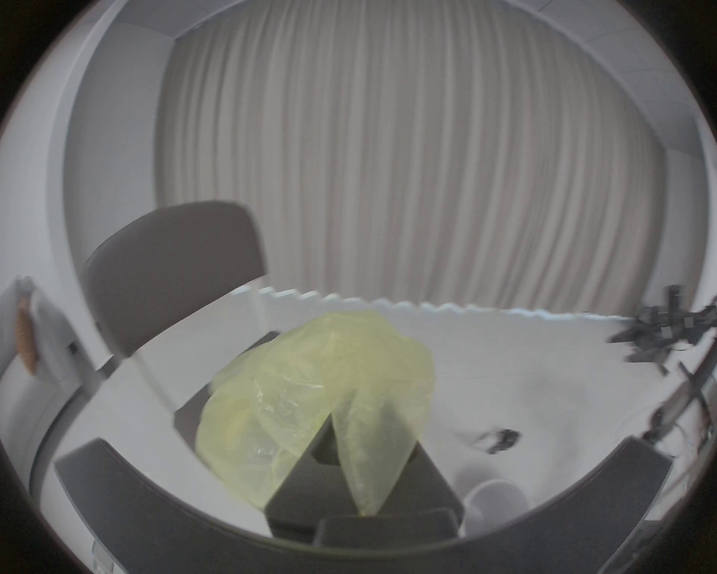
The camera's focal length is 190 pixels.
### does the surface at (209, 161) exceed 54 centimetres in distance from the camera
yes

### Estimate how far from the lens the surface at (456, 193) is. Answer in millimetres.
about 1144 millimetres

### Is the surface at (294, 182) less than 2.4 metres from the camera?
yes

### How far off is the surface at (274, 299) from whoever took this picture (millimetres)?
about 1562 millimetres

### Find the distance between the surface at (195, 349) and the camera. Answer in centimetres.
about 94.7 centimetres

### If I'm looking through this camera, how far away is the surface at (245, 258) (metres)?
about 0.413 metres

